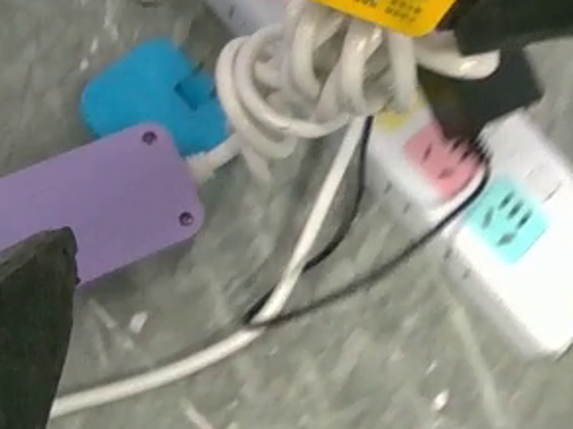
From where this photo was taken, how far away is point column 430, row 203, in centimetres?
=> Point column 430, row 203 sits about 39.0cm away.
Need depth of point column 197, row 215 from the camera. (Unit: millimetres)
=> It's about 349mm away.
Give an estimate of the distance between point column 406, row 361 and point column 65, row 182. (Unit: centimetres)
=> Approximately 17.4cm.
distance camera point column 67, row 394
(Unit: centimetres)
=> Depth: 36.0cm.
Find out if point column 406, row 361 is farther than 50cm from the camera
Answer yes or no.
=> no
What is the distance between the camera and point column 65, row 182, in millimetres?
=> About 342mm.
